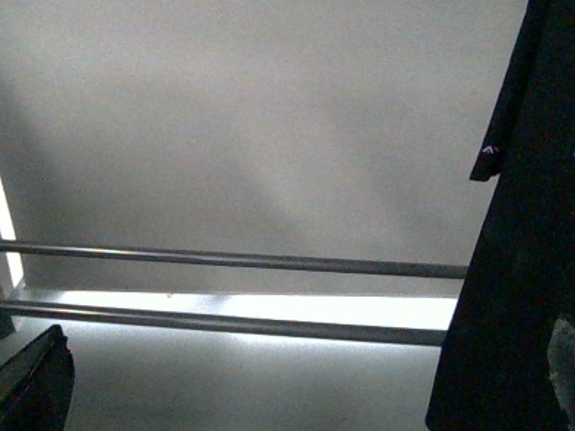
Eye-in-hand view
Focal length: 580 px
Need depth of the spot at pixel 48,401 from the camera. Don't use digits.
Answer: Eighty-seven millimetres
is the spot at pixel 35,408 further away than 200 millimetres from cam
Answer: No
depth of the spot at pixel 486,262
Don't use digits.
Answer: Seven hundred sixty-seven millimetres
please estimate depth for the spot at pixel 40,360
Don't use digits.
Answer: Eighty-five millimetres
Depth to the spot at pixel 488,252, please. Don't use digits.
Answer: Seven hundred sixty-one millimetres
At what distance from the camera does the spot at pixel 467,354 appear? Don't use digits.
Answer: Eight hundred twenty-four millimetres
How far back from the lens is the spot at pixel 463,376? Don't use digits.
Answer: Eight hundred forty-five millimetres
